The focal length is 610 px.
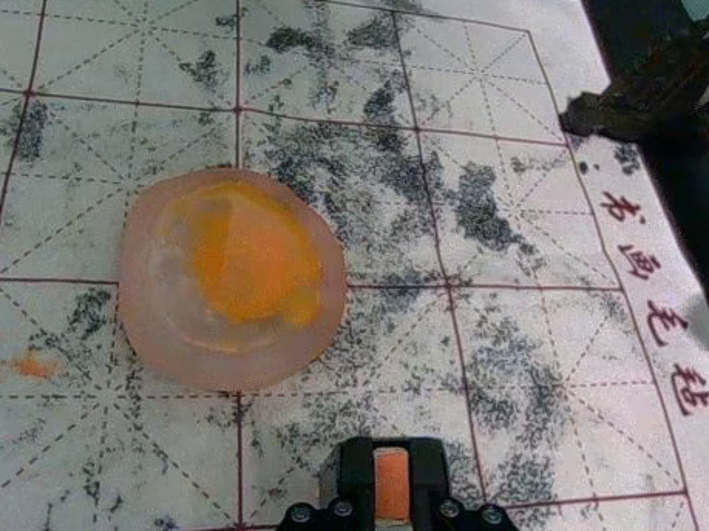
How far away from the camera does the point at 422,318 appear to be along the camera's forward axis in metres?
0.281

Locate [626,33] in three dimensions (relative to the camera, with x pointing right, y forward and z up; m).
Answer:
(0.199, 0.438, 0.170)

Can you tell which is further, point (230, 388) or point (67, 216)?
point (67, 216)

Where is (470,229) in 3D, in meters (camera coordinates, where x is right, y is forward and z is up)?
(0.060, 0.315, 0.019)

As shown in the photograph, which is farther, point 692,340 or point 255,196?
point 692,340

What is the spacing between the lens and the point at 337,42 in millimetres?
358

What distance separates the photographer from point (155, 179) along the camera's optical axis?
283mm

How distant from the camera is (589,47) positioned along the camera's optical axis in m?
0.418

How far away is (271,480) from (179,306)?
0.077 m

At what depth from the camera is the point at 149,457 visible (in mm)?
225

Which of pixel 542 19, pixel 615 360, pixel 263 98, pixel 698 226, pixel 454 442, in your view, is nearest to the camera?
pixel 454 442

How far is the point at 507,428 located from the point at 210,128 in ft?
0.660

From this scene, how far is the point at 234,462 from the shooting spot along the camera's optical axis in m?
0.232

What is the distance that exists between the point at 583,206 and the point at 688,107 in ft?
0.263

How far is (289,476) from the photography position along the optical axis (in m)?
0.234

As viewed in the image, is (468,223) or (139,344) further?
(468,223)

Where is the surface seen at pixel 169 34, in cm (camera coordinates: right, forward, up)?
(-10.0, 32.7, 12.5)

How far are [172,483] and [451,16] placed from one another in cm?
32.8

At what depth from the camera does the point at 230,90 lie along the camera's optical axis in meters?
0.319

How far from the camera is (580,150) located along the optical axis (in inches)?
14.36

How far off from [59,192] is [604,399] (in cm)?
26.5

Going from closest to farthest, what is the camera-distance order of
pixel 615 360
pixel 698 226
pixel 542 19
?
pixel 615 360, pixel 698 226, pixel 542 19

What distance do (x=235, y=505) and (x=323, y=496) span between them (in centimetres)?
3.3
